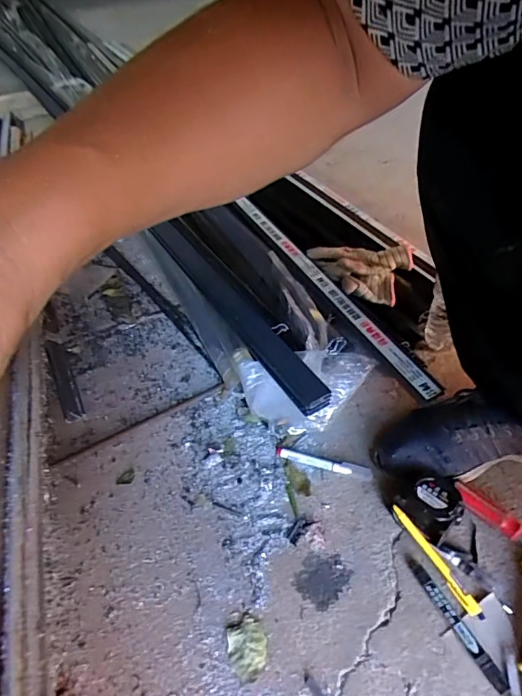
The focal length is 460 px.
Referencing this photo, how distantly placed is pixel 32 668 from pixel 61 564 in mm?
471

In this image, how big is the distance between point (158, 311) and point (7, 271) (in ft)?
2.347

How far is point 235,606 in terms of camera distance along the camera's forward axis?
0.505 metres

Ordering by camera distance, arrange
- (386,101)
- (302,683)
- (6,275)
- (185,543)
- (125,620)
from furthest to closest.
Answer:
(185,543) > (125,620) > (302,683) > (386,101) > (6,275)

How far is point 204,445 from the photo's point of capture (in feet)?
2.180

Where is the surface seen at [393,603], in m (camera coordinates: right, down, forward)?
(0.144, 0.277, 0.494)

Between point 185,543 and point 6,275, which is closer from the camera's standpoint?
point 6,275

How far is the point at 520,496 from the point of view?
1.875 ft

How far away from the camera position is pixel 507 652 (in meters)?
0.455

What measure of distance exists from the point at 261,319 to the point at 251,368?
7.8cm

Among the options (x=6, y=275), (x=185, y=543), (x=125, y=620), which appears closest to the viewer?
(x=6, y=275)

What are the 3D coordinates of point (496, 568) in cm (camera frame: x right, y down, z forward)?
(26.4, 24.7, 51.2)

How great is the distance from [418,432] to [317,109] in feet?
1.479

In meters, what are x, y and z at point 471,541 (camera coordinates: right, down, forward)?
(0.248, 0.227, 0.538)

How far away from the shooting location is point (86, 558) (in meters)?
0.556

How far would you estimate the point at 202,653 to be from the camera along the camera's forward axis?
18.71 inches

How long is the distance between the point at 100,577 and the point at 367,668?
0.311m

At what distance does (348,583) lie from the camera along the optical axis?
514mm

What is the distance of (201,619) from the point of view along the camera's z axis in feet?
1.637

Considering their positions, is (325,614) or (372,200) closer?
(325,614)

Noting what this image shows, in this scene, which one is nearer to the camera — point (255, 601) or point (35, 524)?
point (35, 524)

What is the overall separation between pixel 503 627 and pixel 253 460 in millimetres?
336

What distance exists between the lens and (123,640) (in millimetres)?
490
